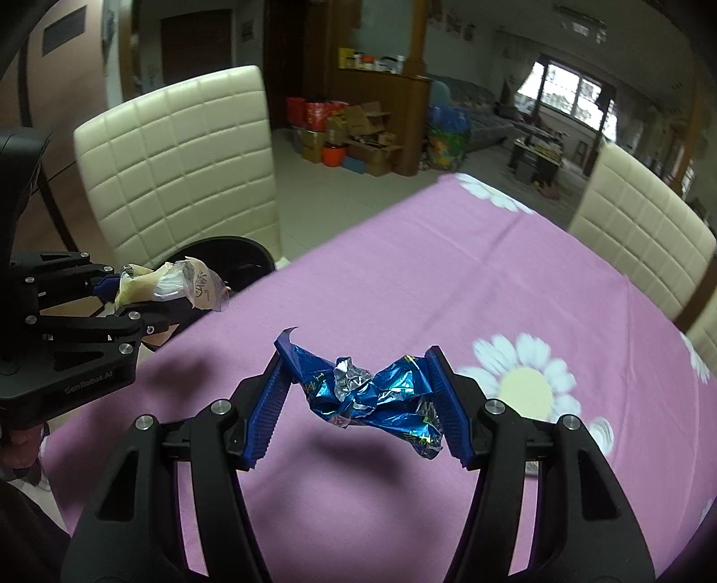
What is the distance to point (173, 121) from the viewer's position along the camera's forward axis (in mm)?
342

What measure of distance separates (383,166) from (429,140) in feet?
1.837

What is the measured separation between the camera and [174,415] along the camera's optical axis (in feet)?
0.532

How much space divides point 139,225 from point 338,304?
42.8 centimetres

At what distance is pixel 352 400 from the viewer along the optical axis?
10.1 centimetres

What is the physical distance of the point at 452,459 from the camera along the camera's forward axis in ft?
0.522

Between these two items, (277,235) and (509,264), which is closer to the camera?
(509,264)

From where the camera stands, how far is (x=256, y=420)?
7.0 cm

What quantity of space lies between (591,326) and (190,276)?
396 millimetres

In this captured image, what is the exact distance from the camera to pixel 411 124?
186.4 centimetres

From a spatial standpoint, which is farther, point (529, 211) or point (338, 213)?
point (338, 213)

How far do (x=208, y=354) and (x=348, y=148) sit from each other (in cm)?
225.2

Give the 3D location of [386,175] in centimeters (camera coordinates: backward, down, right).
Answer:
(-214.4, -92.9, 23.8)

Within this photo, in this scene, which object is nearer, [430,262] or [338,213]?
[430,262]

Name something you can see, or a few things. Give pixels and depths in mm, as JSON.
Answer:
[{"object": "crumpled blue foil wrapper", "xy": [381, 399], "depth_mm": 101}, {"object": "bin", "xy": [233, 256], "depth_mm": 413}, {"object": "yellow wrapper", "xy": [179, 283], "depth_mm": 124}]

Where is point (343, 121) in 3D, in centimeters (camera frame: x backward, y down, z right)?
(-195.1, -134.8, -11.4)

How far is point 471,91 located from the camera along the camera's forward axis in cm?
340.2

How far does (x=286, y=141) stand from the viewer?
2.710 m
